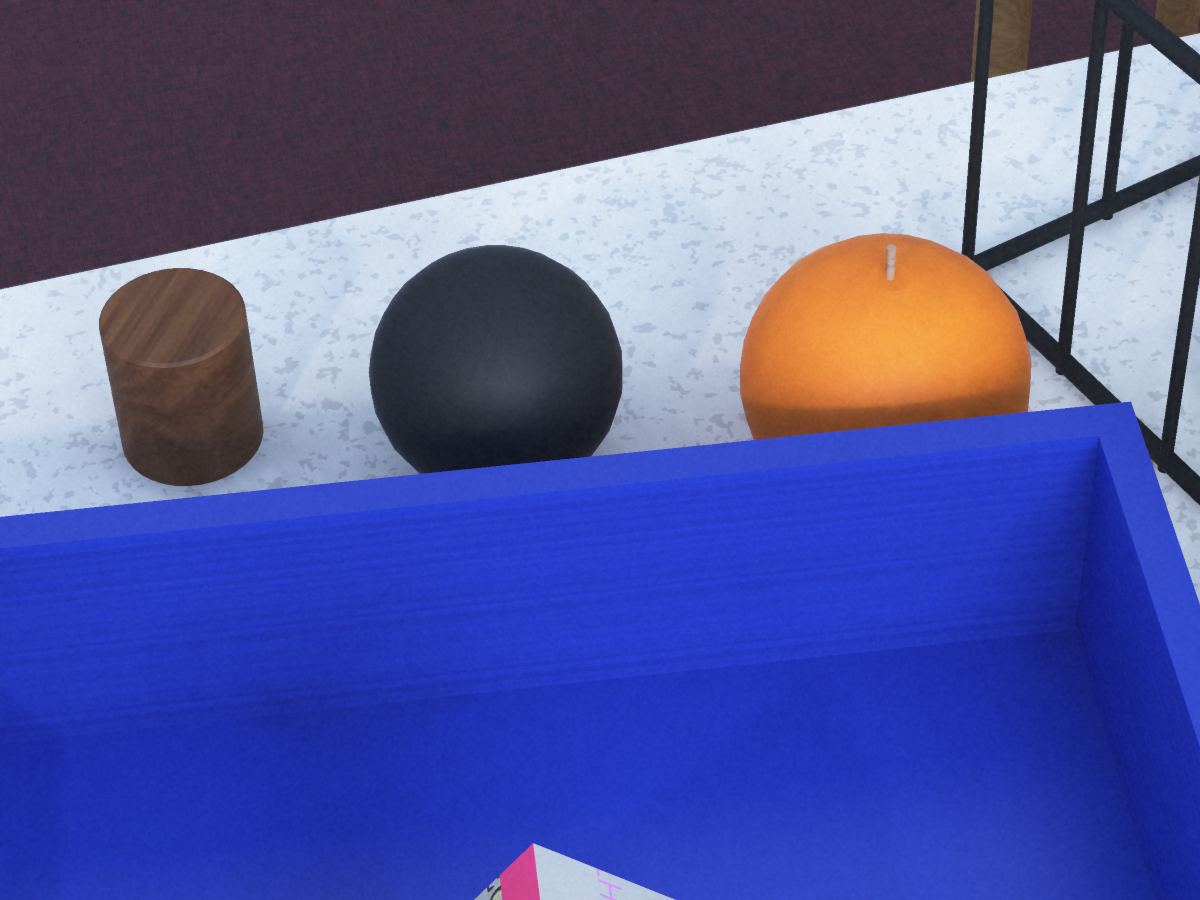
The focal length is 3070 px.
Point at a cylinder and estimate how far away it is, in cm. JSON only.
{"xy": [182, 376], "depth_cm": 82.4}
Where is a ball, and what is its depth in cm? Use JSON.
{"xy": [495, 363], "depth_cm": 79.9}
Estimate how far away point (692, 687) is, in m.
0.794
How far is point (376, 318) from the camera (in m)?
0.901
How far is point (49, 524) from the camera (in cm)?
74.2
